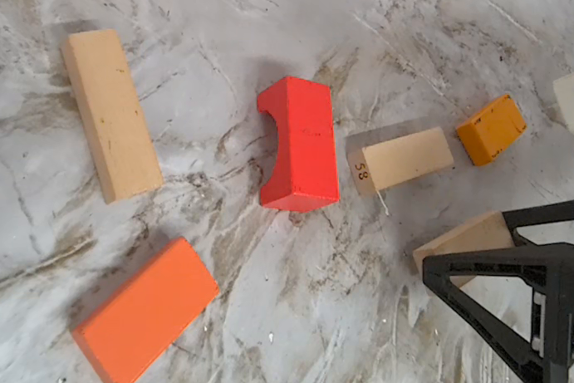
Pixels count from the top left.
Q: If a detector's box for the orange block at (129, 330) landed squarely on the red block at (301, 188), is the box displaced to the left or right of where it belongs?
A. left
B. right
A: B
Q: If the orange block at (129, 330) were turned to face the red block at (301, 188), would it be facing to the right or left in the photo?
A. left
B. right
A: B
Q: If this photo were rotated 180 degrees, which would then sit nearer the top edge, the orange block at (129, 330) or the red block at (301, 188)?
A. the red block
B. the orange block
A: B
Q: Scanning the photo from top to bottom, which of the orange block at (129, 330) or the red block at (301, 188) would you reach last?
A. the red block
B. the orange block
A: B
